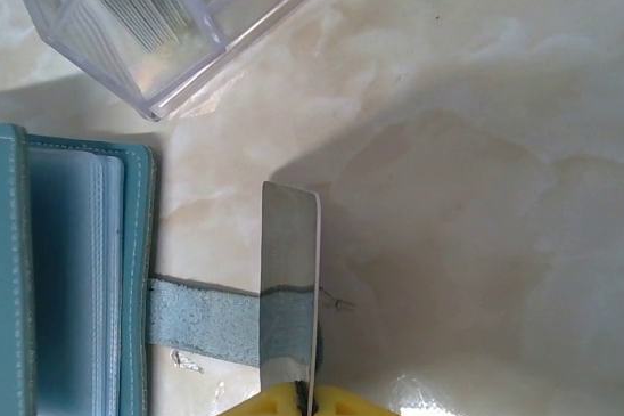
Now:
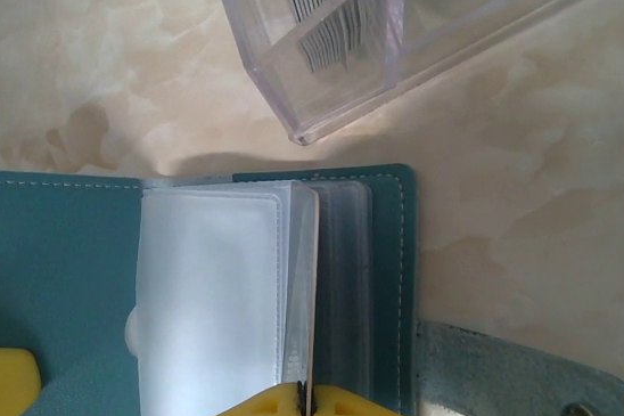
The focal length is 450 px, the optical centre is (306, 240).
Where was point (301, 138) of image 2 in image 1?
[151, 114]
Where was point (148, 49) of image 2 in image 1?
[2, 47]
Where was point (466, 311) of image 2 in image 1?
[321, 255]
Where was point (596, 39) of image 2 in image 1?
out of view
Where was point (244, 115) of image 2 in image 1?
[101, 100]
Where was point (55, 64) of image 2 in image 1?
out of view
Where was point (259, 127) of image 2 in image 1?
[116, 110]
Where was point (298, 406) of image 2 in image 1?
on the gripper
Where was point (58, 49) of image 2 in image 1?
out of view
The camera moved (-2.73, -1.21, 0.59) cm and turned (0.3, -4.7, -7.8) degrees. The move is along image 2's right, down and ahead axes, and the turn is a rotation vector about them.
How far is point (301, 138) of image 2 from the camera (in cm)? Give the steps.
In image 1: (151, 114)
Lens distortion: small
Without the rotation = (151, 114) rotated by (-0.3, 4.7, 7.8) degrees = (209, 102)
Shift in x = 209 - 301 = -92 px
Pixels from centre = 209 - 306 = -97 px
Depth = (focal length * move right - pixels from centre * move ahead) / shift = (450 * (-2.73) - (-97) * 0.59) / (-92) = (-1228.5 - (-57.23)) / (-92) = -1171.27 / (-92) = 12.7 cm
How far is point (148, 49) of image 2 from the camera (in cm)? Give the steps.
In image 1: (2, 47)
Lens distortion: small
Without the rotation = (2, 47) rotated by (-0.3, 4.7, 7.8) degrees = (80, 24)
Shift in x = 80 - 148 = -68 px
Pixels from centre = 80 - 306 = -226 px
Depth = (focal length * move right - pixels from centre * move ahead) / shift = (450 * (-2.73) - (-226) * 0.59) / (-68) = (-1228.5 - (-133.34)) / (-68) = -1095.16 / (-68) = 16.1 cm
